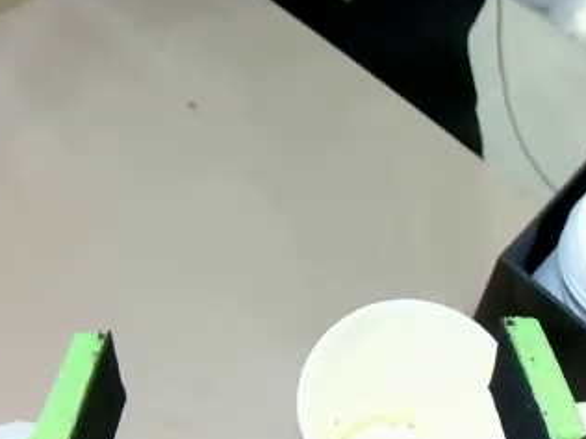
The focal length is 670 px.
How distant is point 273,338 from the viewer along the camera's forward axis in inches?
18.02

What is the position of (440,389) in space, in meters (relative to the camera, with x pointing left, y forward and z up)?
(-0.073, 0.325, -0.085)

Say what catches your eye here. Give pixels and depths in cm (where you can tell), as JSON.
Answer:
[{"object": "white paper cup", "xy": [403, 408], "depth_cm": 35.0}, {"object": "black box", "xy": [562, 215]}]

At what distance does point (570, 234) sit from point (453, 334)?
0.316 feet

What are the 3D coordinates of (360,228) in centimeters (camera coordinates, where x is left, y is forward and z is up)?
(-5.0, 49.7, -0.7)

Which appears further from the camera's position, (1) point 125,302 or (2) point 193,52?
(2) point 193,52

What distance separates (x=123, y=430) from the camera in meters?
0.428

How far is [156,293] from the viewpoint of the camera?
1.576 feet

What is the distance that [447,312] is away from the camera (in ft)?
0.929

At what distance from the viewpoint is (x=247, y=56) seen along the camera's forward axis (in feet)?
1.958

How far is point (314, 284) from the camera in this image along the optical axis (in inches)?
18.80

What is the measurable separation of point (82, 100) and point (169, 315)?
0.757 feet

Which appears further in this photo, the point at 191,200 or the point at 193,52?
the point at 193,52

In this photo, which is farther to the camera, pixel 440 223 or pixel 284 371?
pixel 440 223

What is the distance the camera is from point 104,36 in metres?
0.626

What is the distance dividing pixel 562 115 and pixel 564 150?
11.5 cm

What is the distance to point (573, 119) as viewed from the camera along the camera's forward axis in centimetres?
164.5

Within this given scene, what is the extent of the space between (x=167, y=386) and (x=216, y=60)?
0.982ft
